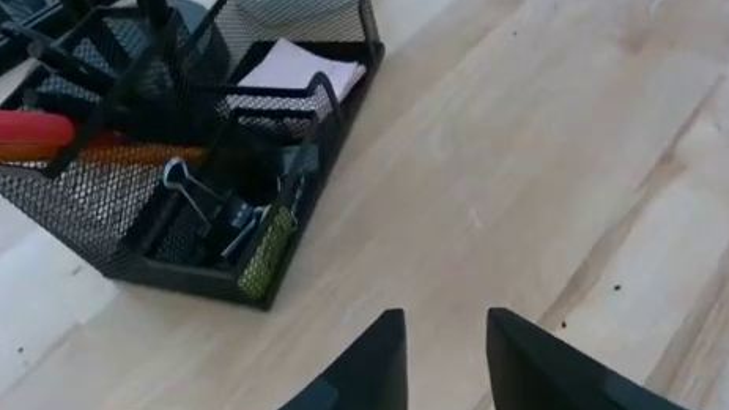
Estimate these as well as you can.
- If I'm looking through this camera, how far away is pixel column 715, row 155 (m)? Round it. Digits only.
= 0.24
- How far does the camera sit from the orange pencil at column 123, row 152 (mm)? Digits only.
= 228
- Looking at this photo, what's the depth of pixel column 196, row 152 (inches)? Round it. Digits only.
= 11
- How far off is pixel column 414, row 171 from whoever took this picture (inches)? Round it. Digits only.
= 11
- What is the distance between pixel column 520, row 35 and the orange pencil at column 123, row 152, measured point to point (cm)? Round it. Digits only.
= 25
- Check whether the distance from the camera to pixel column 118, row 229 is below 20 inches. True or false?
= True.
